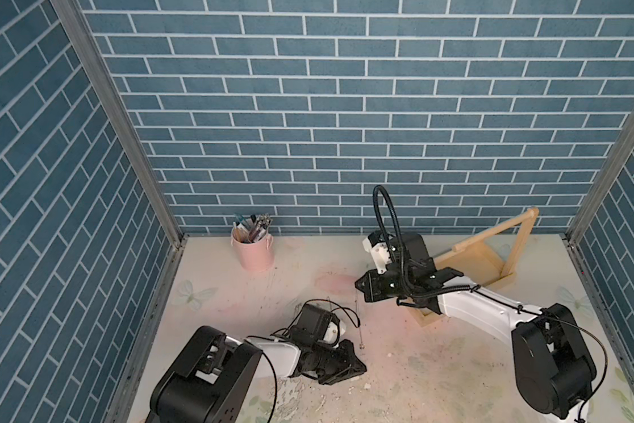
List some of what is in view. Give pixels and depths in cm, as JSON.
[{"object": "pens in cup", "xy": [255, 227], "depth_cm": 102.0}]
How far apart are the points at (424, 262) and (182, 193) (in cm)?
73.8
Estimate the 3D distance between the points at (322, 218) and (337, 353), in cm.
48.3
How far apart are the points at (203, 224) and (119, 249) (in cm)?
28.9
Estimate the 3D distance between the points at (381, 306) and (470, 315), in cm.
42.4
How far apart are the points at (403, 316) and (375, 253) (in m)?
0.237
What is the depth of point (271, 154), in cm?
105.9
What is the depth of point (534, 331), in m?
0.557
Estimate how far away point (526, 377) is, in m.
0.568
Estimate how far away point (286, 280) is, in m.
1.135
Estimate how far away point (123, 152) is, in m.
1.012
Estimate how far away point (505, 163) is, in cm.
108.2
